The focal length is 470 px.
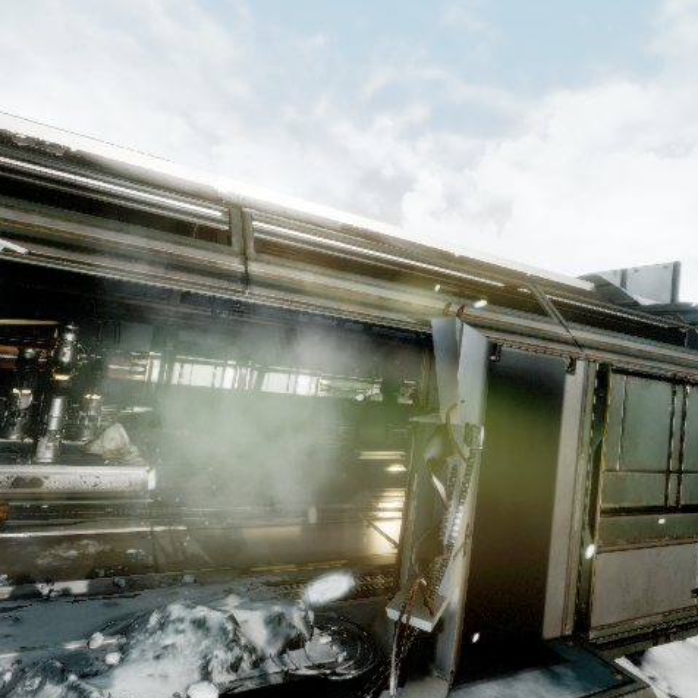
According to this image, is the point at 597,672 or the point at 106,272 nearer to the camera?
the point at 106,272

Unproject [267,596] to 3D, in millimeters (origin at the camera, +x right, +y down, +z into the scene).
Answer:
(-873, 2681, 5315)

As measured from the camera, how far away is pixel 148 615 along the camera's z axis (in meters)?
4.03

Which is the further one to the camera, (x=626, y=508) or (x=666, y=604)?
(x=666, y=604)

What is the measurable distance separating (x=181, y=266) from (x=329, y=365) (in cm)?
915

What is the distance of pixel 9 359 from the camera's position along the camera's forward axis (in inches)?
383

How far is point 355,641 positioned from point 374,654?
194 millimetres

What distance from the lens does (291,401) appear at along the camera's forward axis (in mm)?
12034

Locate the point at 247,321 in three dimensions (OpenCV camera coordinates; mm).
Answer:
(-2193, -615, 10322)

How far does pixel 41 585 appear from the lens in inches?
209

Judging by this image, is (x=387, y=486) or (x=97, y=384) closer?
(x=97, y=384)

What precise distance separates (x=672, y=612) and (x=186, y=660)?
4.97 m

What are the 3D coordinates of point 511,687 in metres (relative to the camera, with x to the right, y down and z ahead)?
(1.29, 2.66, 3.77)

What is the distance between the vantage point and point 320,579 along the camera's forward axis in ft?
20.2

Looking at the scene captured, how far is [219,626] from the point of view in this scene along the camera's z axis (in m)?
3.78

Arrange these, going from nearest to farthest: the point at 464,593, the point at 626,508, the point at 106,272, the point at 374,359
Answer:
1. the point at 106,272
2. the point at 464,593
3. the point at 626,508
4. the point at 374,359

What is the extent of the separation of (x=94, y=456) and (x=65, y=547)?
3044mm

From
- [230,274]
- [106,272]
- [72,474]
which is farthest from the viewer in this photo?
[72,474]

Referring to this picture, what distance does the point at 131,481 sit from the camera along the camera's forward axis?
8.72 metres

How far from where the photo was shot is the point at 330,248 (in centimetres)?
522

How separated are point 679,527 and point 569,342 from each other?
2.42m

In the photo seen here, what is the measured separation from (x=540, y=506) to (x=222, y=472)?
6.71 meters

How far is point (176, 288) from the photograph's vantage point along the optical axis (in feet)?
10.1
